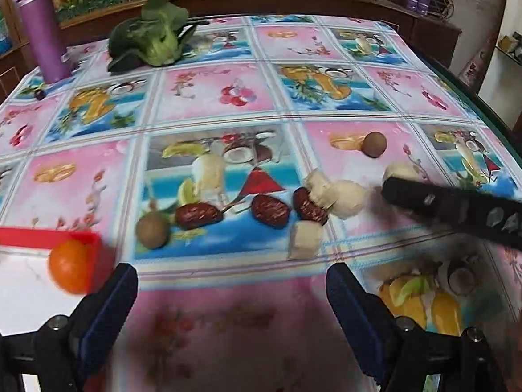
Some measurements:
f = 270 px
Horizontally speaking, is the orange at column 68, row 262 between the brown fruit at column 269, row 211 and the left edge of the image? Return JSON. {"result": "yes"}
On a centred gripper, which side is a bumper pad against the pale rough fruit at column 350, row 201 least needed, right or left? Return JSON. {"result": "left"}
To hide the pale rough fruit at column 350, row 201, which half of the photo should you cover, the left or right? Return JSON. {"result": "right"}
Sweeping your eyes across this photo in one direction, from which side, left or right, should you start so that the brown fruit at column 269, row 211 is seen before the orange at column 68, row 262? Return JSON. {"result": "right"}
